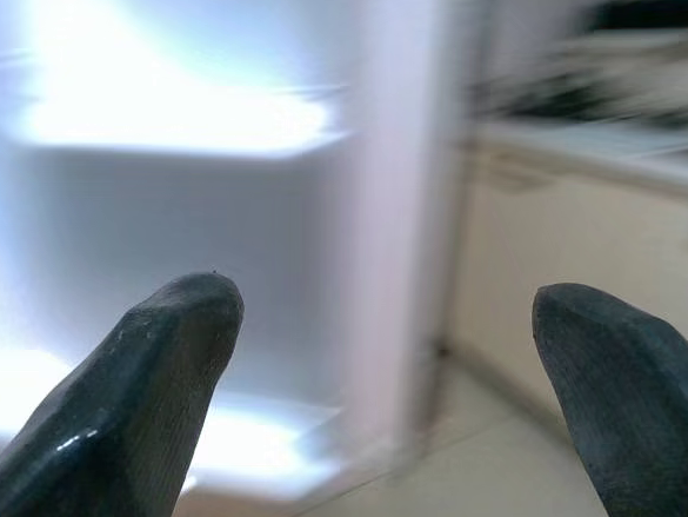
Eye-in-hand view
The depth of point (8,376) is 40.9 centimetres.
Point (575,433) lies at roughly 8.6 centimetres from the camera.
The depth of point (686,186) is 82.5 centimetres.
